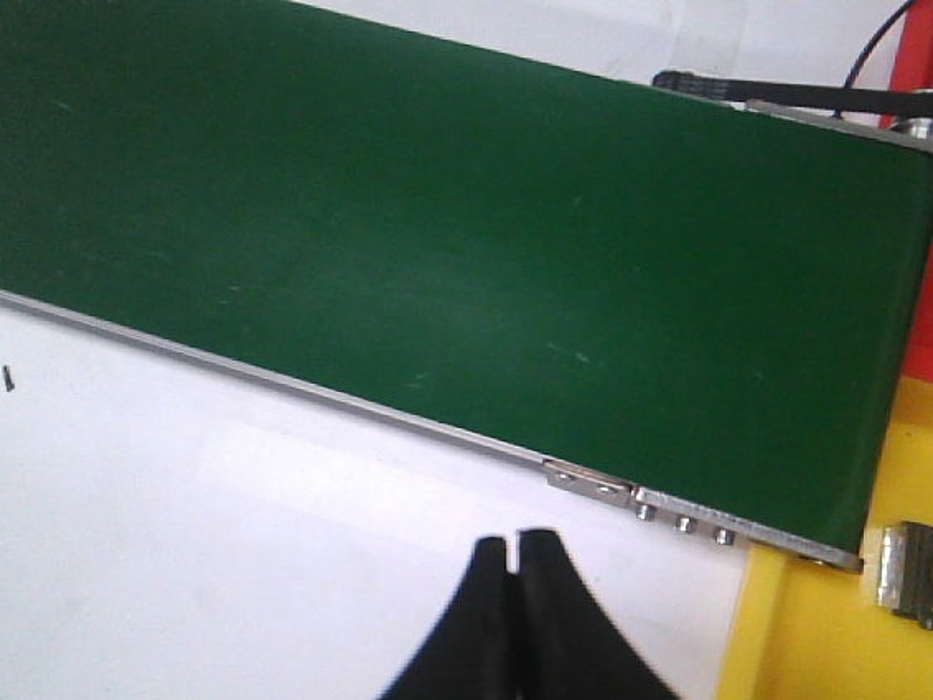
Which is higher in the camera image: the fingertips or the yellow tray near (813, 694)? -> the fingertips
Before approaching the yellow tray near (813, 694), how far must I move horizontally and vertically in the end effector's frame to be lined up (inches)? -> right 4.6 in; down 6.3 in
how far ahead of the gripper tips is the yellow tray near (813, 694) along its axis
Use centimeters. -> 15.7 cm
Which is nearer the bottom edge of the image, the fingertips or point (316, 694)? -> point (316, 694)
